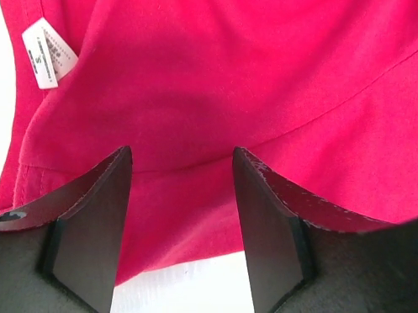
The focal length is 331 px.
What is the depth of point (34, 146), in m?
0.161
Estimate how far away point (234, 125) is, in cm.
15.7
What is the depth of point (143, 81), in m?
0.160
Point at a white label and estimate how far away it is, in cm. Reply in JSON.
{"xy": [45, 52], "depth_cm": 15.4}
